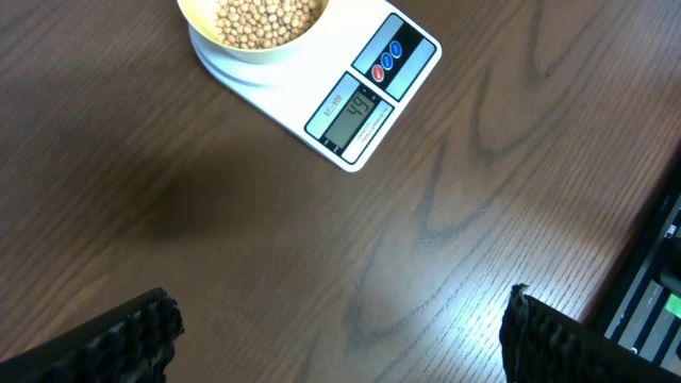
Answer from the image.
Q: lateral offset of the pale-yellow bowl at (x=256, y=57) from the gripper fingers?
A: left: 67 mm
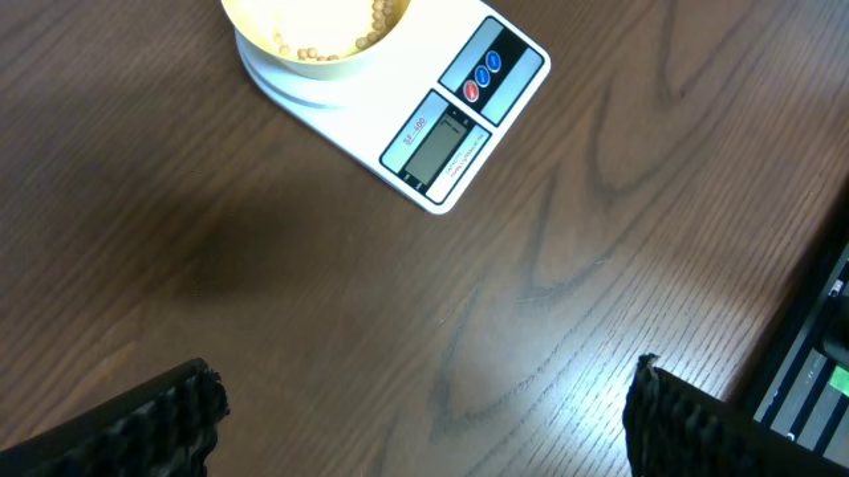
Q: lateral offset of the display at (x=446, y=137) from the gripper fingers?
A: right: 13 mm
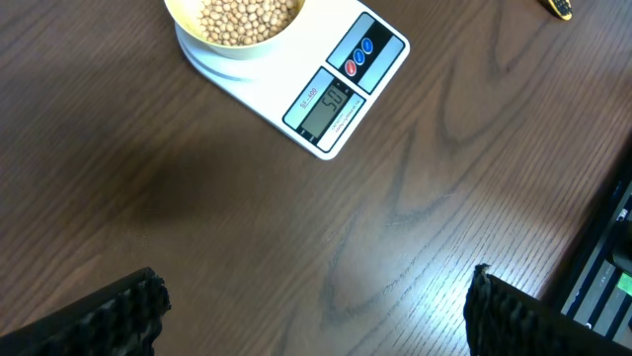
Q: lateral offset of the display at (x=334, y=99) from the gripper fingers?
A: right: 15 mm
